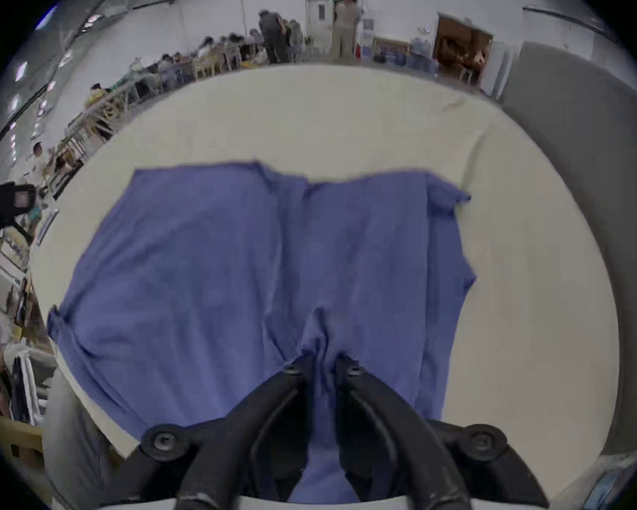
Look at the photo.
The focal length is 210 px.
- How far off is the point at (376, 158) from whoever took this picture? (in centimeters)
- 27.6 centimeters
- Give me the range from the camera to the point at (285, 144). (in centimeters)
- 30.5 centimeters
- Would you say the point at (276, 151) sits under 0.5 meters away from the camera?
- yes
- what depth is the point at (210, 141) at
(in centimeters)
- 33.8 centimeters
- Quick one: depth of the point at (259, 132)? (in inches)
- 13.2 inches
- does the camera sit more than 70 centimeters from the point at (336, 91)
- no
